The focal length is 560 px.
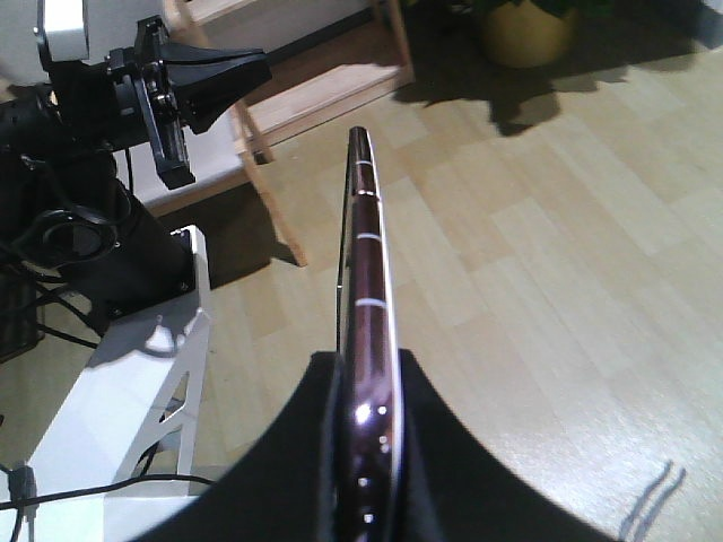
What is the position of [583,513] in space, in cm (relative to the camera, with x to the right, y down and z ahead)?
(40.4, 48.0, 104.3)

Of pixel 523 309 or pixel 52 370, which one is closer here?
pixel 523 309

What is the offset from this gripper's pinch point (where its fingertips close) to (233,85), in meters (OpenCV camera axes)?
(-0.093, -0.150, 0.276)

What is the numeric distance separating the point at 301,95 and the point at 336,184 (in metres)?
0.368

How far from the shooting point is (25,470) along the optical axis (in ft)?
1.564

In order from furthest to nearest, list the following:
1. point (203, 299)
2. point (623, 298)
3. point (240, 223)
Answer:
point (240, 223) → point (623, 298) → point (203, 299)

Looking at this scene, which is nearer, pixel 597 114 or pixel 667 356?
pixel 667 356

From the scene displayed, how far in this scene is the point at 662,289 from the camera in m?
1.243

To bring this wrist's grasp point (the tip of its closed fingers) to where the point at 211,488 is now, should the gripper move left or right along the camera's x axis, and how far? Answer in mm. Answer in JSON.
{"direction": "left", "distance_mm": 18}

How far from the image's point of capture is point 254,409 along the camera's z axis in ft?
4.286

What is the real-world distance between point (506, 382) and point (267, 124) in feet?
3.539

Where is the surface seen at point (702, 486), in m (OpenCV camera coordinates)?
(0.610, 0.421, 1.021)

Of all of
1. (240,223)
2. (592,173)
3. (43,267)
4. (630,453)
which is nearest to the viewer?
(43,267)

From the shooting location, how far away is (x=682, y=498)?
3.337 feet

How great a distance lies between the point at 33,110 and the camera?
0.381 meters

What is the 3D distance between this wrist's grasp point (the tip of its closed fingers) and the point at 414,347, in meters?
1.200

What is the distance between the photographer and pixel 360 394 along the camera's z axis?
0.300 feet

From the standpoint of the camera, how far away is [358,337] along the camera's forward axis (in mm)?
104

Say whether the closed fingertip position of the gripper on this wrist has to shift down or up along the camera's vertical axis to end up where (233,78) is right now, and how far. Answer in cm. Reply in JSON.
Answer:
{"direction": "up", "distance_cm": 15.3}

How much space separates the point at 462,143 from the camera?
1622 millimetres

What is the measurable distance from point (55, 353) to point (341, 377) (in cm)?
167.3

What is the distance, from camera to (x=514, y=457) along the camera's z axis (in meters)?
1.121

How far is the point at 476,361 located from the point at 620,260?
417 mm

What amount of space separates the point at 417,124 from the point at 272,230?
0.547 metres

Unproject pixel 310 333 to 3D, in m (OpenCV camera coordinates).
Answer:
(-0.135, 0.199, 1.389)

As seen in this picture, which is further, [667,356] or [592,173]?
[592,173]

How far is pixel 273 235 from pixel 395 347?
59.98 inches
